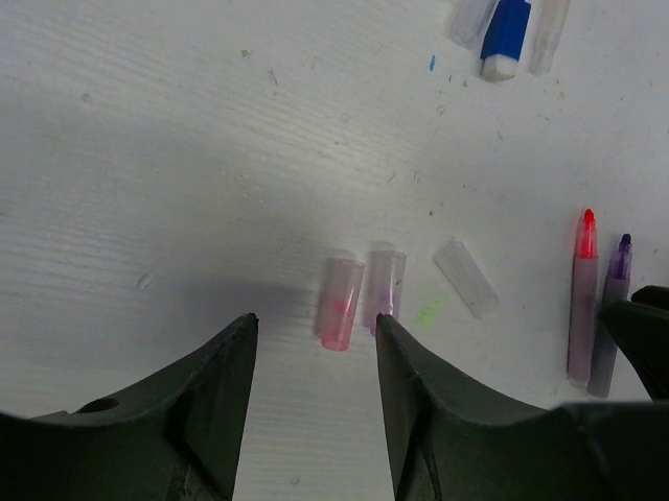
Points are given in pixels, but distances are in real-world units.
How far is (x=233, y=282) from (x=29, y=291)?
0.229ft

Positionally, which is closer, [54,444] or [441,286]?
[54,444]

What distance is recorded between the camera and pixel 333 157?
6.54 inches

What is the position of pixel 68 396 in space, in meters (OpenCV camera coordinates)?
(-0.103, 0.054, 0.153)

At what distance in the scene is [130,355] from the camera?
0.515ft

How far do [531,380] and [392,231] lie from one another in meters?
0.13

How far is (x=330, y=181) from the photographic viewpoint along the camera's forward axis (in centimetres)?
16.8

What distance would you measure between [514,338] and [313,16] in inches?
7.30

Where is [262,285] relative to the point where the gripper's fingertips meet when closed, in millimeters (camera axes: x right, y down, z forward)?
(-24, -11, 20)

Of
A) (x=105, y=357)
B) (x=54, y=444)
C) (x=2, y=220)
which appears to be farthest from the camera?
(x=105, y=357)

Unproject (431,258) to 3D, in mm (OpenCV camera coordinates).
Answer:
(42, 2, 192)

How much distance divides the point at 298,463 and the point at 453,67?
19.4cm

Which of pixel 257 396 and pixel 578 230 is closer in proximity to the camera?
pixel 257 396

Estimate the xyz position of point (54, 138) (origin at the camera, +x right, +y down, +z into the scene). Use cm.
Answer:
(-9.5, -3.8, 13.3)

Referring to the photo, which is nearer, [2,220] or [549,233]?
[2,220]

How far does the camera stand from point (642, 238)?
23.8 centimetres

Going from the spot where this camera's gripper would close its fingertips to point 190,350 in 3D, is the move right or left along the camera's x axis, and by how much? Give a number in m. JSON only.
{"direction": "left", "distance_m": 0.053}

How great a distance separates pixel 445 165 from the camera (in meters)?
0.18

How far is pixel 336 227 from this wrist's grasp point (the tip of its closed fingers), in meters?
0.04

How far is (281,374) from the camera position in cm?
18.0

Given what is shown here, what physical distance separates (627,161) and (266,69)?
0.20 m

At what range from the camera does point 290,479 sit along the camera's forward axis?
194mm

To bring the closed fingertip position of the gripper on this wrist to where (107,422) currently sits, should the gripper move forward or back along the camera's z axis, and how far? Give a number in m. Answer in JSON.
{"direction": "back", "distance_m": 0.090}

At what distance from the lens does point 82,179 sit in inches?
5.46

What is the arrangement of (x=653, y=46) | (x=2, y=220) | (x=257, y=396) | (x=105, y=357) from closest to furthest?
(x=2, y=220) < (x=105, y=357) < (x=257, y=396) < (x=653, y=46)

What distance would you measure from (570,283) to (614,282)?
2.8 cm

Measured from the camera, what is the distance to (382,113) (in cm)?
16.9
